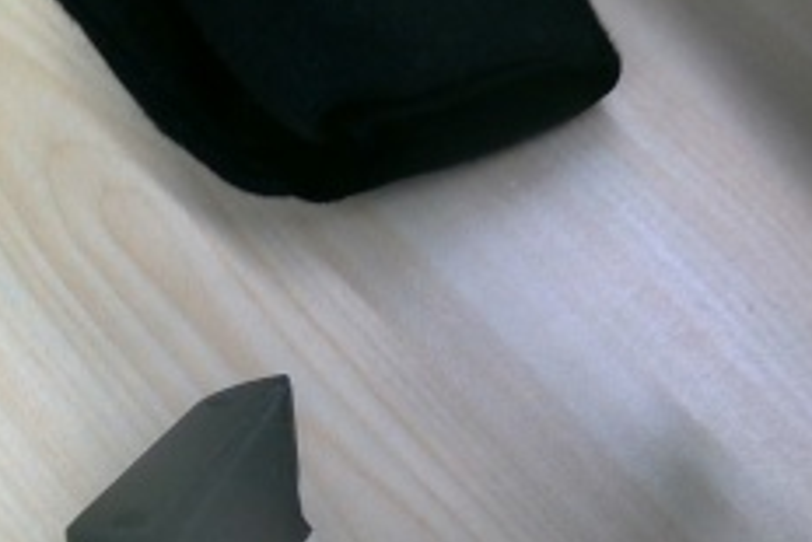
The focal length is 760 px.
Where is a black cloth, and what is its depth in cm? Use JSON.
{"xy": [337, 71], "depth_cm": 10.7}
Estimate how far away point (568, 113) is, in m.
0.139
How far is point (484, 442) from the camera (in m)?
0.139
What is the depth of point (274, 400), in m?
0.091
